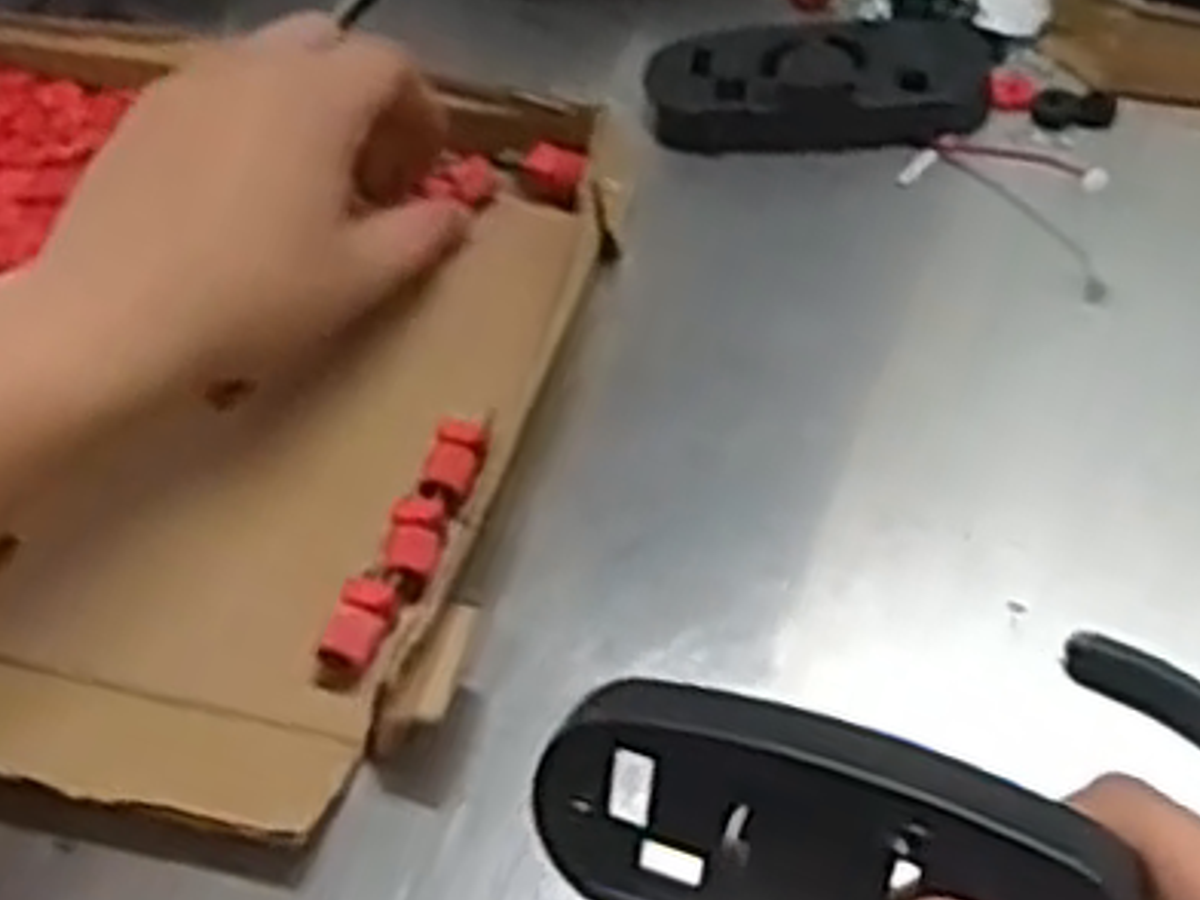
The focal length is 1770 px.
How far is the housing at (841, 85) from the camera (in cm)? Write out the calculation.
Edge pixels: (645, 94), (993, 80)
Actual size ≈ 11.8 cm
Size in pixels = sqrt((993 - 645)^2 + (94 - 80)^2) = 348 px
Depth = focal length * actual size / size in pixels = 1770 * 11.8 / 348 = 60.0 cm
